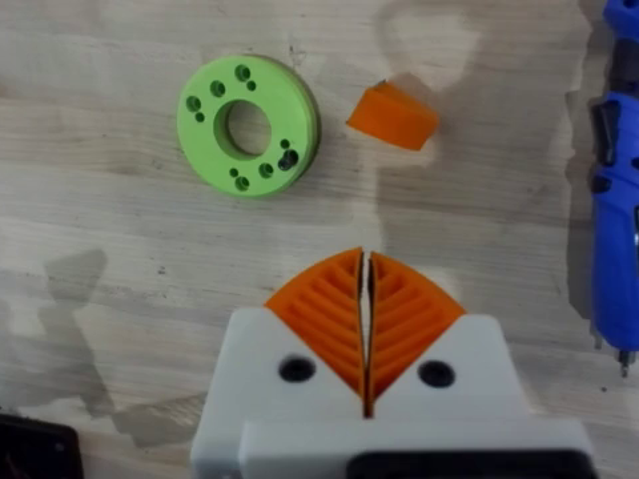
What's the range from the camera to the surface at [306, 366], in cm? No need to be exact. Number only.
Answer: 12
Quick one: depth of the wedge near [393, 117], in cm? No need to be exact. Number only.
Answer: 23
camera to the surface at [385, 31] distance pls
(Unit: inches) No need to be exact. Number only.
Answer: 11
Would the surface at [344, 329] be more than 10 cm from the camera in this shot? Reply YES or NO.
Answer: YES
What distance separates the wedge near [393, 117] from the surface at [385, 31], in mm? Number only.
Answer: 88
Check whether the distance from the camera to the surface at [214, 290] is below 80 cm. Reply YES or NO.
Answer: YES
